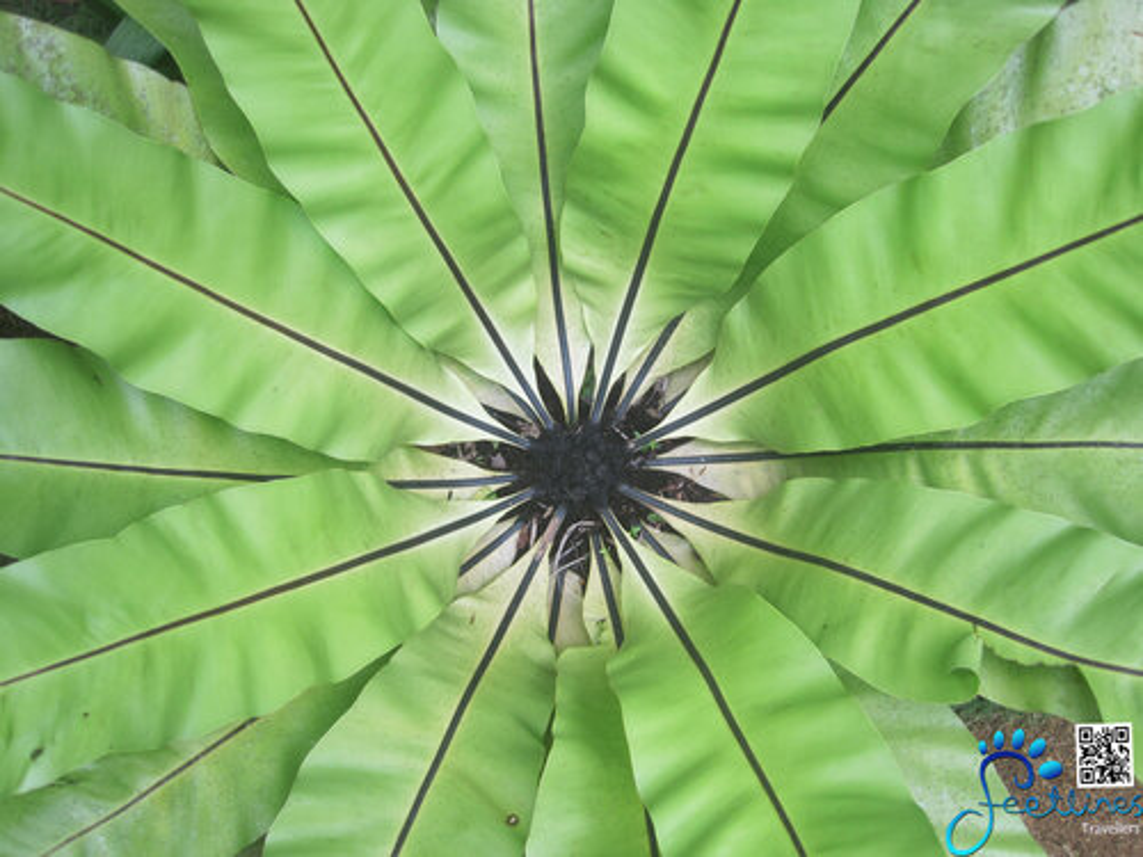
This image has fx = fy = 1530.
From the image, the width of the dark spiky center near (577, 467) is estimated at 80 mm.
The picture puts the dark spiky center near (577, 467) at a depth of 1098 mm.
